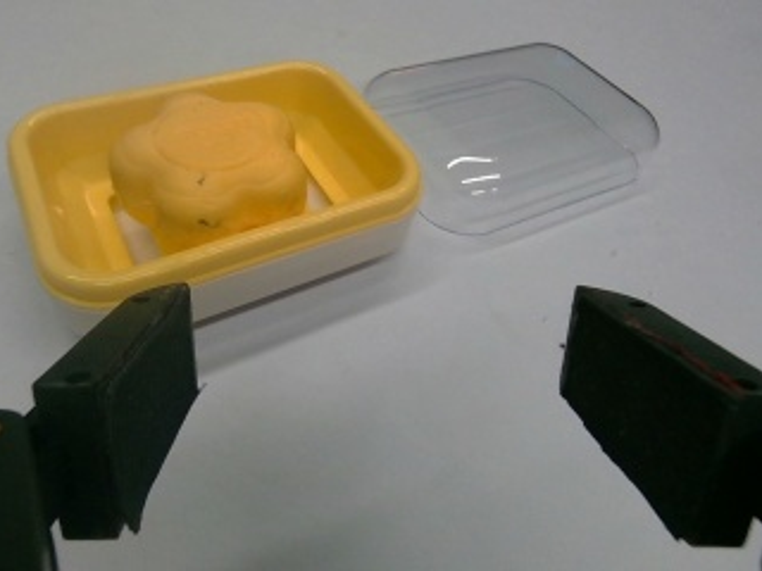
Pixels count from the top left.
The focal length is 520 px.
Turned upside down by a half turn, would the image show the yellow flower-shaped soap in its left half?
=> No
If this photo were rotated 180 degrees, would the yellow flower-shaped soap end up left of centre?
=> No
